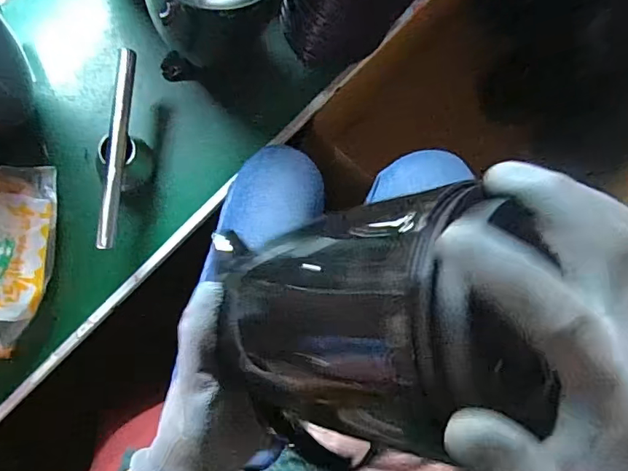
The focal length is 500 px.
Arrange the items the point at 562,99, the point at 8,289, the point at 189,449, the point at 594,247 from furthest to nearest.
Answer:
the point at 562,99 > the point at 8,289 > the point at 189,449 > the point at 594,247

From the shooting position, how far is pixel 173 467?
0.984ft

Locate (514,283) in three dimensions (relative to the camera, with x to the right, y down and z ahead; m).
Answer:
(0.069, 0.017, 0.188)

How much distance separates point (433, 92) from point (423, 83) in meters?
0.03

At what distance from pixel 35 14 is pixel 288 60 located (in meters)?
0.30

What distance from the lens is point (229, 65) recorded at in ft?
1.91

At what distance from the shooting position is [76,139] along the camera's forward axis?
0.54 metres

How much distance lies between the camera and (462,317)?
193mm

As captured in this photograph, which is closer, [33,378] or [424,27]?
[33,378]

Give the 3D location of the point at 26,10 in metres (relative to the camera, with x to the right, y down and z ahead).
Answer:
(-0.337, -0.263, 0.564)

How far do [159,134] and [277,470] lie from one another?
378mm

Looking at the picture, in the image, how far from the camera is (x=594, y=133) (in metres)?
0.97

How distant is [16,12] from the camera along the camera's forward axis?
0.56 metres

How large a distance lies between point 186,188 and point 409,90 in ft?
2.06

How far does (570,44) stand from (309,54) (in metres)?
0.57

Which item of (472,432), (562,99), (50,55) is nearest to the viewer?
(472,432)

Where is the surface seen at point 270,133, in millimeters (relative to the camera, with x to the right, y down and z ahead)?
(-56, -126, 629)

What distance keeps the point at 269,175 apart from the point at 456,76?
67.4 cm

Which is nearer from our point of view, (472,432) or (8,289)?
(472,432)

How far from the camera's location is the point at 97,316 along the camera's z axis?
1.671 ft

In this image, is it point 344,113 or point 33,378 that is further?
point 344,113

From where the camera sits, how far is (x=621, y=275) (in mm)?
211

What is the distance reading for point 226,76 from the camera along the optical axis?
58.6 centimetres
